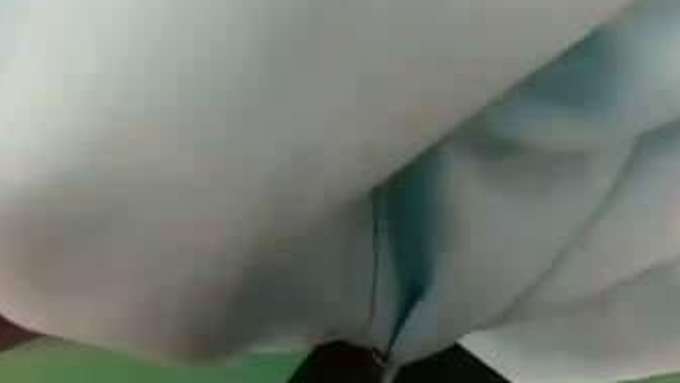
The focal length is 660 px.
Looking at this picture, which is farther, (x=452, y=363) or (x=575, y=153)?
(x=575, y=153)

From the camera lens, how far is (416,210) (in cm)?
10.5

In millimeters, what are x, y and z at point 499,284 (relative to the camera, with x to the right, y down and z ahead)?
(25, 15, 107)

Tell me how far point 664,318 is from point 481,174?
0.153 ft

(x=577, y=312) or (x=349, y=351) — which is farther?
(x=577, y=312)

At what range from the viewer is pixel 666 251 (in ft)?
0.382

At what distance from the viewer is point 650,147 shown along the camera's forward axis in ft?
0.366

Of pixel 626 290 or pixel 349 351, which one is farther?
pixel 626 290

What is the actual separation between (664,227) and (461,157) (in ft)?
0.125

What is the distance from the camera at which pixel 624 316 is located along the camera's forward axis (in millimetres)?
121

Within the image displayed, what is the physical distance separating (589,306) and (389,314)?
4.0 cm

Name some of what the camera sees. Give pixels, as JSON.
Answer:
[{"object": "cloth", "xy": [249, 88]}]

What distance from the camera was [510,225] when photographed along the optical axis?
0.108 meters

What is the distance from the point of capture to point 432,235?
10.5 cm

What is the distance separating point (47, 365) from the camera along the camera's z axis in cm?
12.6

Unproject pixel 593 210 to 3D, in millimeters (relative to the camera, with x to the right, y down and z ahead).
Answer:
(42, 3, 112)

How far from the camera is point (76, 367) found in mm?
126
